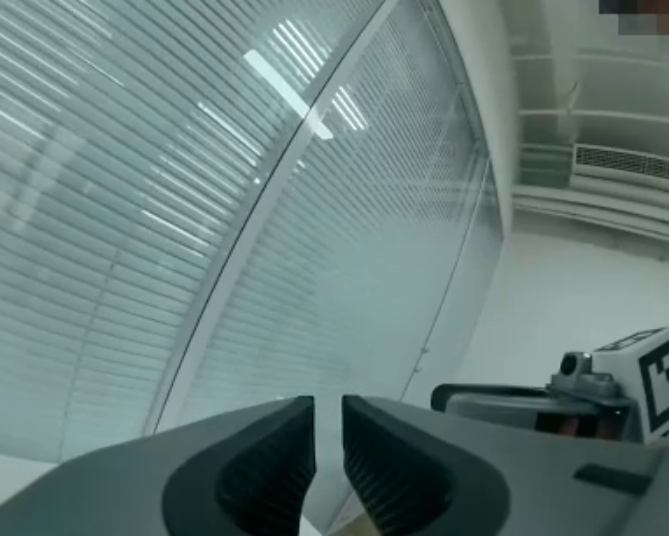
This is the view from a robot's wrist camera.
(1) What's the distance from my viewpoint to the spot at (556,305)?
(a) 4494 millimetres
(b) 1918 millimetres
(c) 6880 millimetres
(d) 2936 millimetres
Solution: b
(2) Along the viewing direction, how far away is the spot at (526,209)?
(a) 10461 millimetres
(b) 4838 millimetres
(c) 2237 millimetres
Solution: c
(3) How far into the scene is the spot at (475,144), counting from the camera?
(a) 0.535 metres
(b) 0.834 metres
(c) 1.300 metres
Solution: c
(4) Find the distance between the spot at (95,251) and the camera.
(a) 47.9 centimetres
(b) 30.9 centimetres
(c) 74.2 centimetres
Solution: b
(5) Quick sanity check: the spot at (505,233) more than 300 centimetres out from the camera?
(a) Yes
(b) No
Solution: b
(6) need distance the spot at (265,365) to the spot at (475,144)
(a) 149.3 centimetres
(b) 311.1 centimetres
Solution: a
